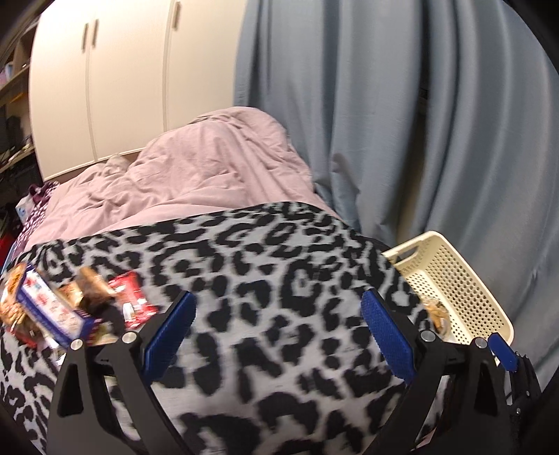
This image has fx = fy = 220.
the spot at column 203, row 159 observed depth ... 65.4cm
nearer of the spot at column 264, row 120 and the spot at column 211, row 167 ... the spot at column 211, row 167
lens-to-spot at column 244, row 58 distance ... 84.5cm
